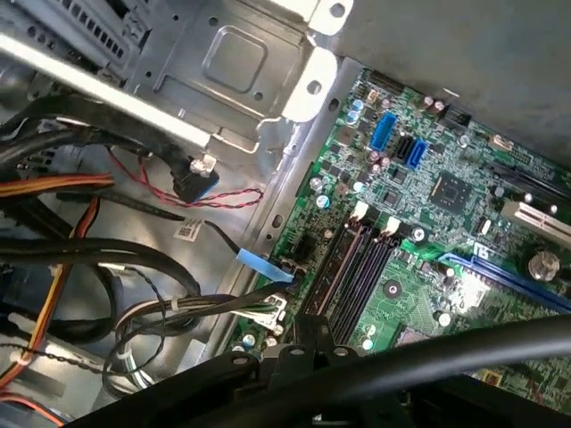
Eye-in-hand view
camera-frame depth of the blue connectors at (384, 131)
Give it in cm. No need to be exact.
22cm
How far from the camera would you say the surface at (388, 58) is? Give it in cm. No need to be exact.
20cm
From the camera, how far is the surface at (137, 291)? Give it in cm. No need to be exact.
23cm
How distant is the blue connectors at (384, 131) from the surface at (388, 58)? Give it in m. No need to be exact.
0.04m
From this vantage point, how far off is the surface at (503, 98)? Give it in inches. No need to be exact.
7in
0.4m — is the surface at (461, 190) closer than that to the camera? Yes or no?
yes
